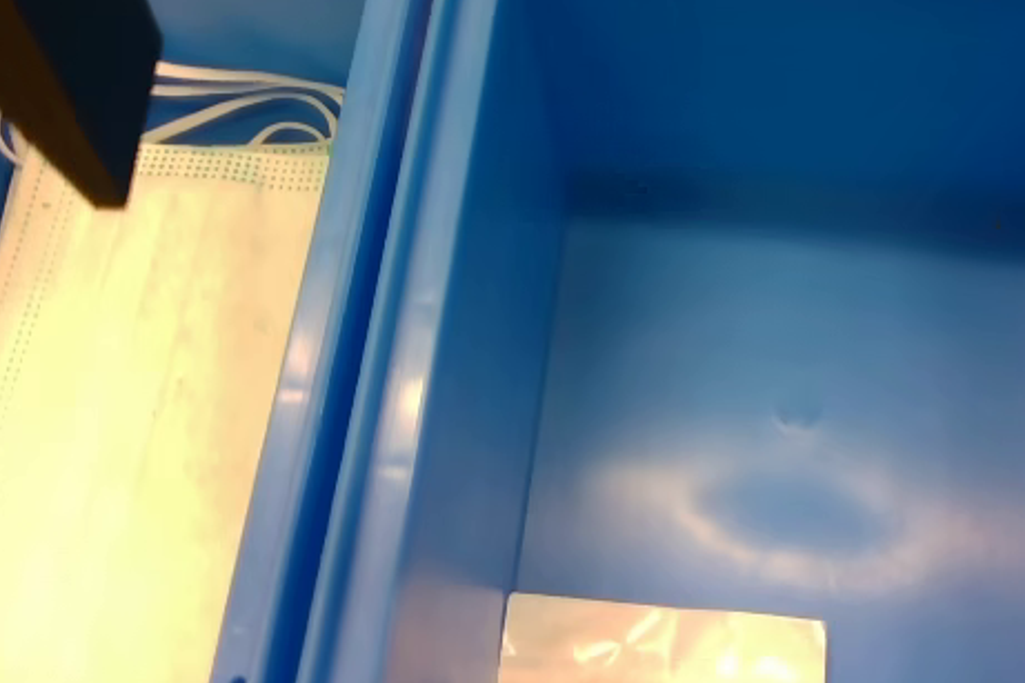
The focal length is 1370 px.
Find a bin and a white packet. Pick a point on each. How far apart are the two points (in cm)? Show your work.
Bin: pixel (797, 61), depth: about 30.5 cm
White packet: pixel (663, 664), depth: about 30.4 cm
Offset in the image plane: about 13.6 cm
Depth offset = 30.5 - 30.4 = 0.1 cm
Straight-line distance = sqrt(offset in the image plane^2 + depth offset^2) = sqrt(13.6^2 + 0.1^2) = 13.6 cm
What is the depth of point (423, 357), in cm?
22.9
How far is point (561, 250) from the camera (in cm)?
35.8
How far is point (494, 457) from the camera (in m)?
0.286
